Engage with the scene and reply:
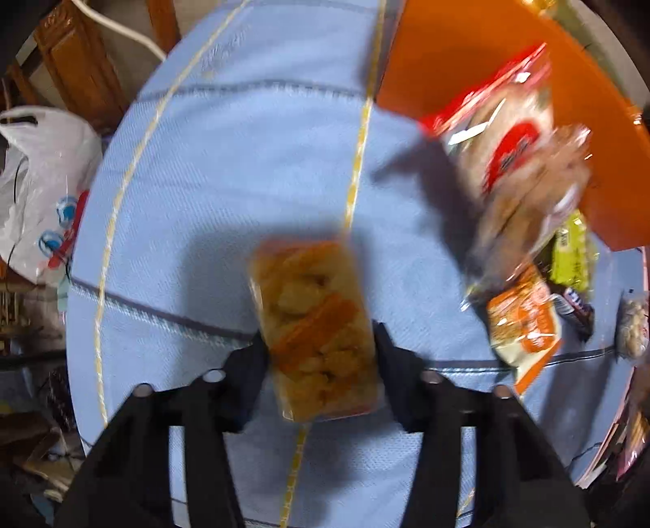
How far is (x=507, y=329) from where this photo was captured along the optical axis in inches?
4.69

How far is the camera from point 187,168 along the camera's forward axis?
0.494 feet

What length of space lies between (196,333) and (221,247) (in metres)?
0.055

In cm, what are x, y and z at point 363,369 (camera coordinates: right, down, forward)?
(1.8, 4.0, 9.9)

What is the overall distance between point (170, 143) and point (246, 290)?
0.451ft

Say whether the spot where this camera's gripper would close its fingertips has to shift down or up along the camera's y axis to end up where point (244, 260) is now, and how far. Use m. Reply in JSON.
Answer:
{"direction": "up", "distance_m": 0.043}

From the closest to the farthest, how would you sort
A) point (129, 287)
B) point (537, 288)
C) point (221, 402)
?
point (221, 402)
point (537, 288)
point (129, 287)

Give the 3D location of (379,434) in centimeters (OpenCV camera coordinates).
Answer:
(3.7, 10.2, 13.4)

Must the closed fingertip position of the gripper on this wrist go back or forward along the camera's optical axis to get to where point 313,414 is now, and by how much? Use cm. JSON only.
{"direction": "back", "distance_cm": 3.4}

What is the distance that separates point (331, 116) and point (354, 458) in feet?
0.773

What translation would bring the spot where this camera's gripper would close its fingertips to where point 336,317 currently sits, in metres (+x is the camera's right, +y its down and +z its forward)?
(0.006, -0.018, -0.030)

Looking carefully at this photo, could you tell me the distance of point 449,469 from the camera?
0.039m

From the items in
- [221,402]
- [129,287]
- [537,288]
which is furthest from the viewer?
[129,287]

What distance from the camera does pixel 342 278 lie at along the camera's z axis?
0.103 m

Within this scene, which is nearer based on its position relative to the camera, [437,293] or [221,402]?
[221,402]

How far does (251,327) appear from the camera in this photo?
0.140 metres

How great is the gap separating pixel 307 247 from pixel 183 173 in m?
0.121

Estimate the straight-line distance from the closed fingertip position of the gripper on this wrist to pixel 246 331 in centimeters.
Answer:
4.4

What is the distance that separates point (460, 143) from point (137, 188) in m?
0.214

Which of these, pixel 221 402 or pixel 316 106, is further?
pixel 316 106

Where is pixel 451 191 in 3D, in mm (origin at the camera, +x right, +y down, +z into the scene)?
(89, -57, 149)

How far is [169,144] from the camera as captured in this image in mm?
153

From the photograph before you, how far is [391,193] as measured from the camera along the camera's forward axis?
0.492 feet

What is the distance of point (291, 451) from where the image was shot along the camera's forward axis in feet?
0.430

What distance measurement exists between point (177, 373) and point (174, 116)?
204 mm

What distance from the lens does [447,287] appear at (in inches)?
5.69
